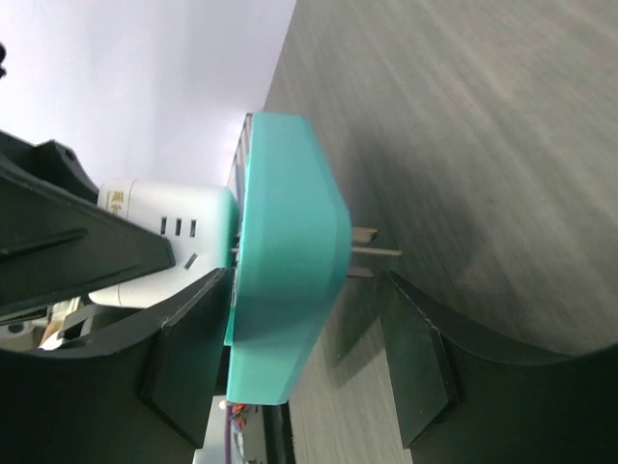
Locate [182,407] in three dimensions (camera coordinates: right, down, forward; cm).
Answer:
(-3.2, 4.3, 9.3)

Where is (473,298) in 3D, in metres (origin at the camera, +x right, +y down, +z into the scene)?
(0.053, 0.021, 0.121)

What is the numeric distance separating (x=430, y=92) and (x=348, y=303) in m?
0.108

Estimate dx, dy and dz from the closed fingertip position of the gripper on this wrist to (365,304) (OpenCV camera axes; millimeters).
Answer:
(29, 17, 32)

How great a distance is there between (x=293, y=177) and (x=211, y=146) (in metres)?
0.435

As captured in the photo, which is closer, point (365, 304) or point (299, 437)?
point (365, 304)

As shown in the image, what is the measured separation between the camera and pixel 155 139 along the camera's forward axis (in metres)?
0.505

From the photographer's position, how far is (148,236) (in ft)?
0.500

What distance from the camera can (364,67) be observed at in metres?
0.207

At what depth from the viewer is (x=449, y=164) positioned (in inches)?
5.40

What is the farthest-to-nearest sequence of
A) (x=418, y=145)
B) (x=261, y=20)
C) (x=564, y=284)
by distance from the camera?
(x=261, y=20) → (x=418, y=145) → (x=564, y=284)

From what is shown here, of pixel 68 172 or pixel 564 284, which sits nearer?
pixel 564 284

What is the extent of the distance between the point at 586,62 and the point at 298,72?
252mm

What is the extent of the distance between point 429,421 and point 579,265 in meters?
0.052

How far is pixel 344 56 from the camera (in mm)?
233

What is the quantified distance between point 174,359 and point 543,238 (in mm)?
99

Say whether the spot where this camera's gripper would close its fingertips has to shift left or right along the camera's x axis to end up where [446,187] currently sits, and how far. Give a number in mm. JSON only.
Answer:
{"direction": "right", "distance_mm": 52}

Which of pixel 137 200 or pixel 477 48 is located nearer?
pixel 477 48

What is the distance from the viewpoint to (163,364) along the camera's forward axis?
0.264 ft

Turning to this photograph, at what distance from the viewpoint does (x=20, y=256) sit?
14.6 cm

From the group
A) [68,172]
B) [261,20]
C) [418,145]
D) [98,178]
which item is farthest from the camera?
[98,178]

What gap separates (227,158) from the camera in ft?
1.808

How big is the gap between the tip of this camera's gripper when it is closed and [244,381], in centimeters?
5.3

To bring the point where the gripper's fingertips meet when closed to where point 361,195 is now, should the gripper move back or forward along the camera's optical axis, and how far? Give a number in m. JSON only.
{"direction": "forward", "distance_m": 0.047}

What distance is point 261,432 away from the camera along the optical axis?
286 millimetres

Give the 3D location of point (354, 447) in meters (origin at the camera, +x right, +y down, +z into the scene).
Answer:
(0.021, 0.102, 0.177)

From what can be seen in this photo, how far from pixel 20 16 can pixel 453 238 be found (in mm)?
460
